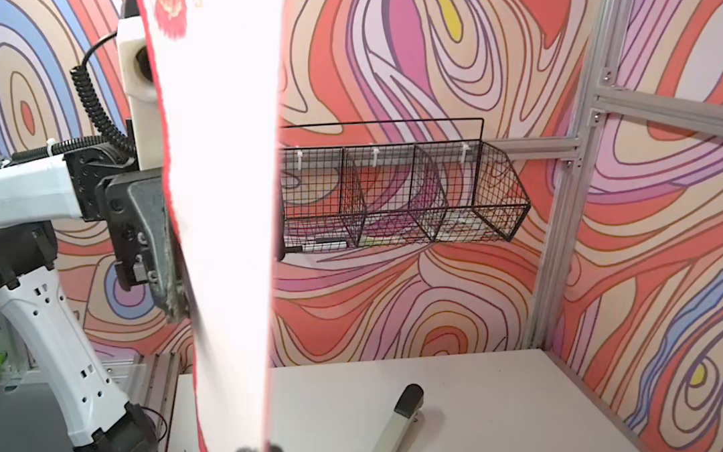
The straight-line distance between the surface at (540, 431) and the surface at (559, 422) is 4.5 cm.
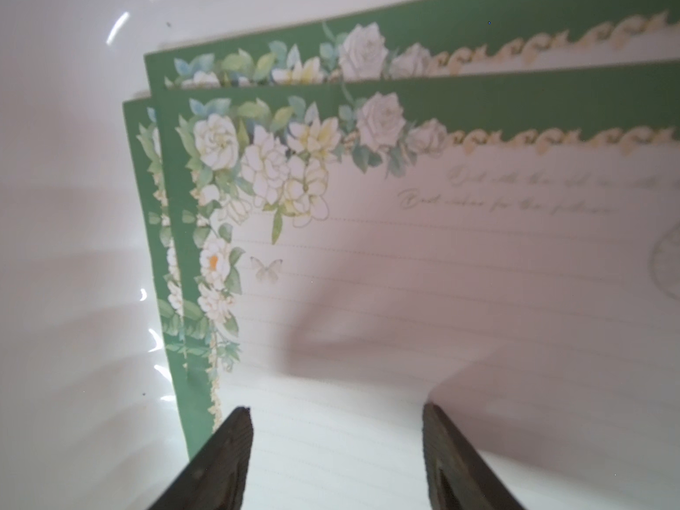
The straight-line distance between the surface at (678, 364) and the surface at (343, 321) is 8.7 cm.
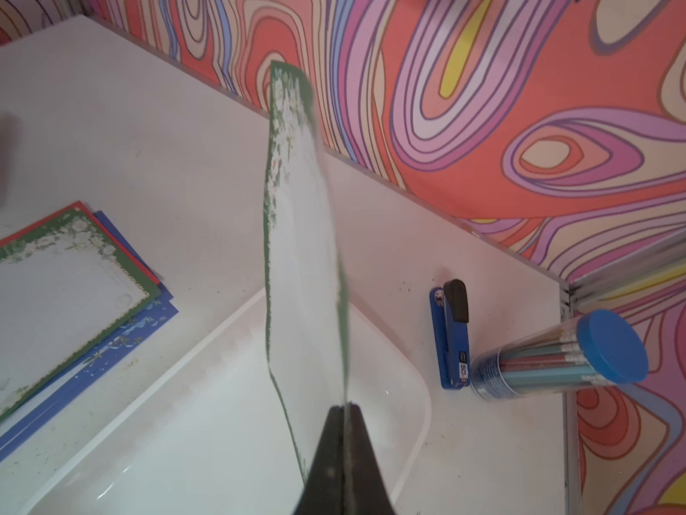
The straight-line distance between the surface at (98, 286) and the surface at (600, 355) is 58.0 cm.
